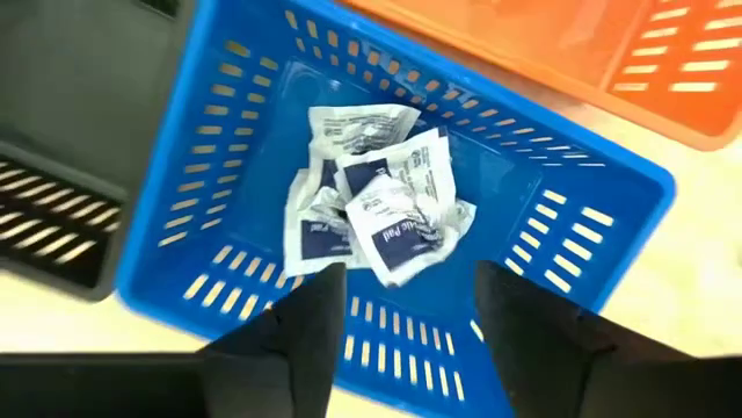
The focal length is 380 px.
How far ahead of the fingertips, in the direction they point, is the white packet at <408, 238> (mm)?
36 mm
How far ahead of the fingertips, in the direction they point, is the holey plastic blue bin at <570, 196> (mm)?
48 mm
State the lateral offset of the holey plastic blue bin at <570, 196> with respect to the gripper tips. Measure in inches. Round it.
Right 3 in
